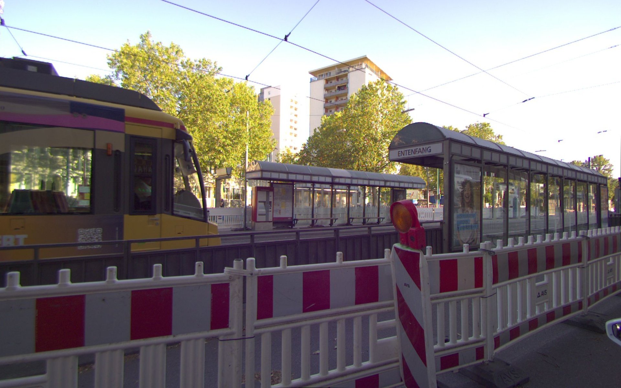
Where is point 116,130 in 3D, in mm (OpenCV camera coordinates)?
(-3176, -1027, 5158)

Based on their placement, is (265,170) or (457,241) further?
(265,170)

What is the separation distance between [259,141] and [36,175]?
35.4 m

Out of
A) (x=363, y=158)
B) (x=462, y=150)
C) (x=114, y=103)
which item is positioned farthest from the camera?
(x=363, y=158)

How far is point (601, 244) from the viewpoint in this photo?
449cm

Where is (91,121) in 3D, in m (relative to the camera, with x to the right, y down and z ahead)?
(-3.44, -1.11, 4.94)

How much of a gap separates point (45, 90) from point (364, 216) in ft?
56.8

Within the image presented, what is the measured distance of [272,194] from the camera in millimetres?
15696

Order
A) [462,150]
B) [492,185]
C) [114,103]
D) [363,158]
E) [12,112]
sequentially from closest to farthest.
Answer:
[12,112]
[114,103]
[462,150]
[492,185]
[363,158]

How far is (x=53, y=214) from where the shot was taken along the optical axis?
463 centimetres

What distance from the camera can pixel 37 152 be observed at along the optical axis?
182 inches

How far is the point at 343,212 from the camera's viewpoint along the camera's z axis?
62.2 feet

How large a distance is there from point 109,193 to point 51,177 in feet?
2.48

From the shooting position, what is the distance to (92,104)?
4946 millimetres

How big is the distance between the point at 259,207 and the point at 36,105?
10.4 metres

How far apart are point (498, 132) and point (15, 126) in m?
77.6

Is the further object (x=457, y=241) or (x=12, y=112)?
(x=457, y=241)

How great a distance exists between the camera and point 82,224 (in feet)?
15.9

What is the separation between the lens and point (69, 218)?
15.6ft

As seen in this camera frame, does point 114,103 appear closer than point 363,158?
Yes

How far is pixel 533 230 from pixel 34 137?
6.59 m

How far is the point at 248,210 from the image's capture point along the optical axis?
50.0 ft

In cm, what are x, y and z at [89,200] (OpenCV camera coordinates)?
(-346, 7, 493)
